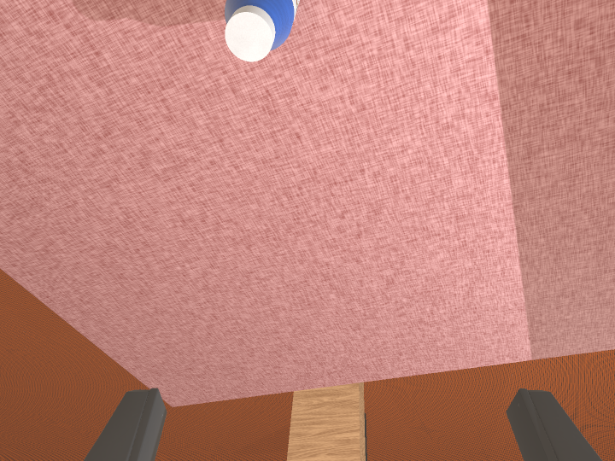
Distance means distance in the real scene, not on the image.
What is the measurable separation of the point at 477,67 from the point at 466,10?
0.171 feet

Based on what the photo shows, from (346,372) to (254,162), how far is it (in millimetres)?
461

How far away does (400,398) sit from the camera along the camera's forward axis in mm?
2658

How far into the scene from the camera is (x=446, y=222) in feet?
1.743

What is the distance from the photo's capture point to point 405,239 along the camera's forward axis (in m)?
0.555

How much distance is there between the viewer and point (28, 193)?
1.800ft

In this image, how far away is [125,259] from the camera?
621mm

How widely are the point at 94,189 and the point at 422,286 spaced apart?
0.448 metres

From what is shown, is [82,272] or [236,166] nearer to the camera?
[236,166]

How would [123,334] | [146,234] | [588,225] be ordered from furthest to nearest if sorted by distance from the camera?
[123,334] → [146,234] → [588,225]

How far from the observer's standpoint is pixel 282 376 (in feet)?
2.664

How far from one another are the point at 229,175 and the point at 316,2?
211mm

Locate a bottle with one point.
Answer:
(258, 26)

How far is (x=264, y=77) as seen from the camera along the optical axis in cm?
42.4

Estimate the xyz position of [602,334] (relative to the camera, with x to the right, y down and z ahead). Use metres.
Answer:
(0.442, 0.156, 0.657)

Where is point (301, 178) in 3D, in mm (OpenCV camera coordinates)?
(-7, -59, 503)

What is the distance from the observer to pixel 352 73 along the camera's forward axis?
1.364ft

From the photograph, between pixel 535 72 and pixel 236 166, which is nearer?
pixel 535 72
